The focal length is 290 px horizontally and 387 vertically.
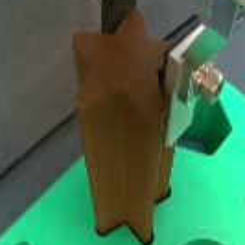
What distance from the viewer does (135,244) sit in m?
0.186

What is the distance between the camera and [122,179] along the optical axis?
0.154 m

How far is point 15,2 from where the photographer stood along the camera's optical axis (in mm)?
271

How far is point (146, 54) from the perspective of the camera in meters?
0.132

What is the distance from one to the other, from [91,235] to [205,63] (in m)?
0.119

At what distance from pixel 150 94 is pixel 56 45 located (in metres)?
0.198

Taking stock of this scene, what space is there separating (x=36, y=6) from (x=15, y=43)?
1.32 inches

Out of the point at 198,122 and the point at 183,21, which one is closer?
the point at 198,122

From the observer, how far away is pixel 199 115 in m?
0.267

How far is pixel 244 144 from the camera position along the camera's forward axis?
0.224 m

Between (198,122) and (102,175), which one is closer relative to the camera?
(102,175)

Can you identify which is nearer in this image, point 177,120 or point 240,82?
point 177,120

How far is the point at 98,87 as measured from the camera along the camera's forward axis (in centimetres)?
12.1

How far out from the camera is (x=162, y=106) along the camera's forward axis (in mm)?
115

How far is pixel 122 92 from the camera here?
0.393ft

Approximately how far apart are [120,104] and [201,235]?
0.343 ft

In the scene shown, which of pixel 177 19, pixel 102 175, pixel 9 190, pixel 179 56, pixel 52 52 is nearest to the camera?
pixel 179 56

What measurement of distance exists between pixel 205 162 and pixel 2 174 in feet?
0.607

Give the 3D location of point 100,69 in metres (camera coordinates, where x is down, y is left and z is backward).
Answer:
(-0.017, 0.010, -0.127)

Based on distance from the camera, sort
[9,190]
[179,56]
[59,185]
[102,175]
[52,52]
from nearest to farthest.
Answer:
1. [179,56]
2. [102,175]
3. [59,185]
4. [9,190]
5. [52,52]

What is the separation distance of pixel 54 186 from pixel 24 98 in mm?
100

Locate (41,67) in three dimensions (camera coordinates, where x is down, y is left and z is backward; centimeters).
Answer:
(-4.0, 7.9, -28.7)

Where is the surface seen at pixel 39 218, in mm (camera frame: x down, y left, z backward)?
(50, 57, -195)
